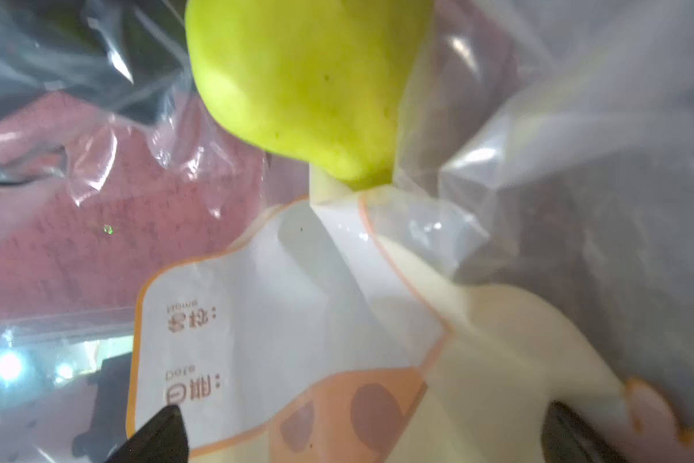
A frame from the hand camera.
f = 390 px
Guess how far the yellow pear is from the lens. [m] Digits only.
=> 0.101
in gripper frame, up/down to the yellow pear in m? Digits only. Count up as positive.
=> +0.086
Would a move to the left bring the gripper in line with the yellow pear? Yes or no?
=> yes
